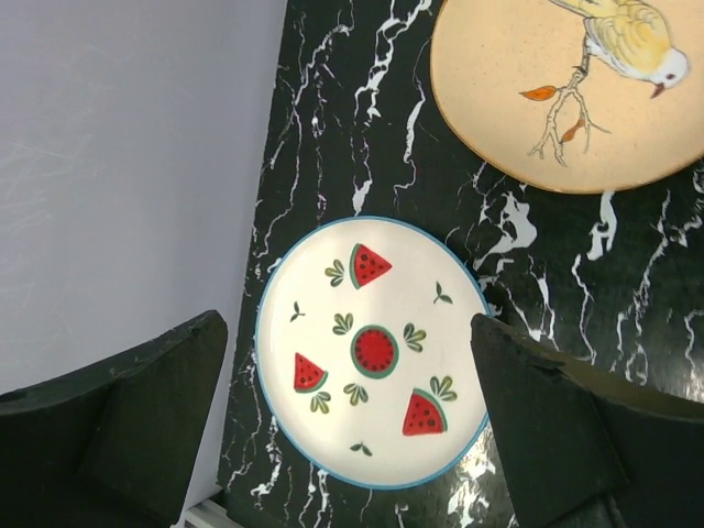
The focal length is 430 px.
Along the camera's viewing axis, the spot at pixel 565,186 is 25.9 cm out.
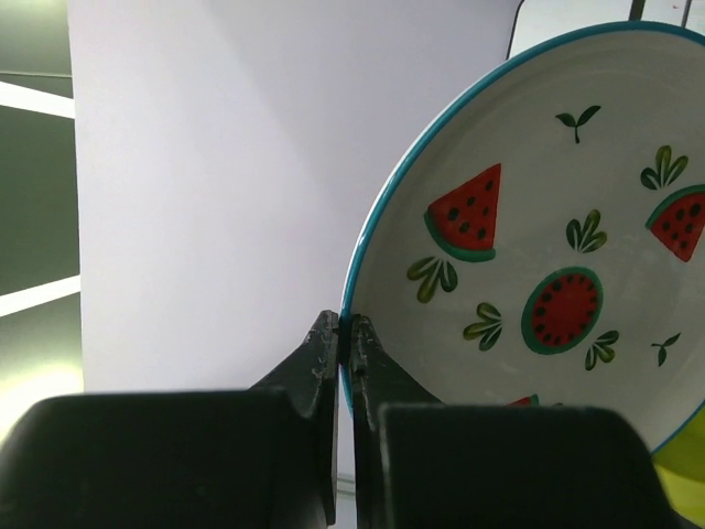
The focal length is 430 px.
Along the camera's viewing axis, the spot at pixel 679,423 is 20.3 cm out.
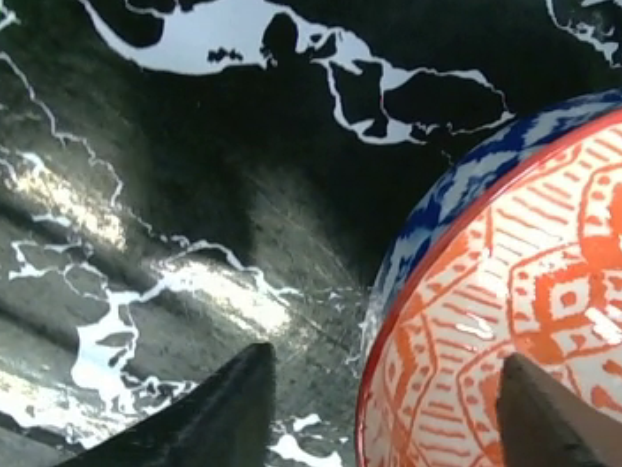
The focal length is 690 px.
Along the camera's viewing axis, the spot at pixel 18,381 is 17.1 cm out.
